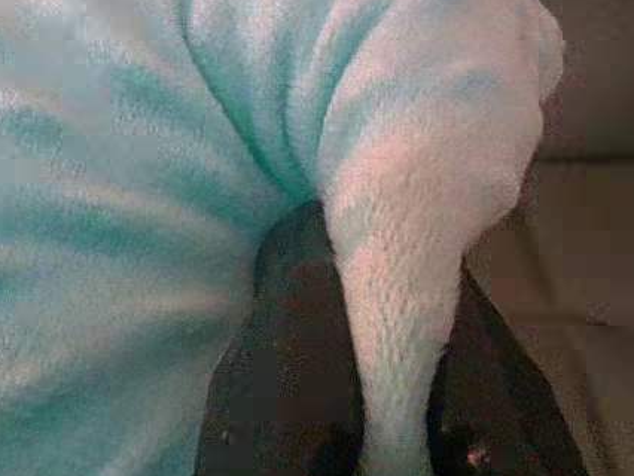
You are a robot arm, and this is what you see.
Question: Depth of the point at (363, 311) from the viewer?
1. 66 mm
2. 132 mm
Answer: 1

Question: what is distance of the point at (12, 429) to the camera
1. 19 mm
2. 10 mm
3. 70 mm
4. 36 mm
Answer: 3

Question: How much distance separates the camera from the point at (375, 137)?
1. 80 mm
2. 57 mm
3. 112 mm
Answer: 1

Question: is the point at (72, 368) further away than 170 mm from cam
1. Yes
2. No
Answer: 2

